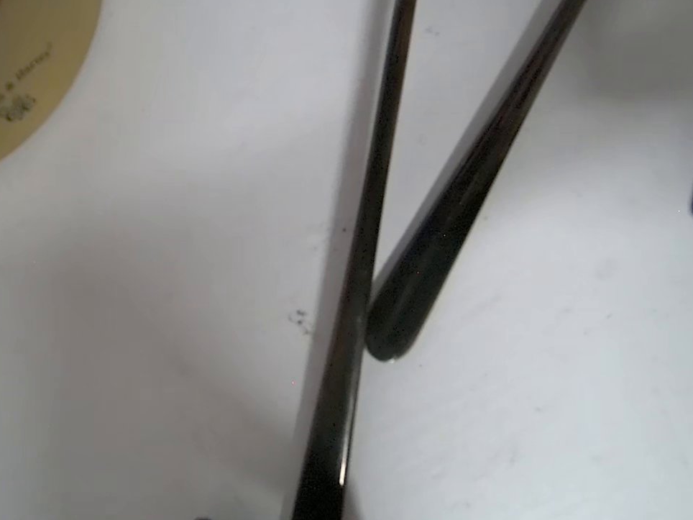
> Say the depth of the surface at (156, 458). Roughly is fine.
roughly 9cm
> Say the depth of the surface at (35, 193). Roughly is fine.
roughly 9cm
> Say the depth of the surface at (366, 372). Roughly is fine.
roughly 10cm
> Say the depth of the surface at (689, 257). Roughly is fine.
roughly 11cm
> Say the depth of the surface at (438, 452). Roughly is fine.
roughly 10cm
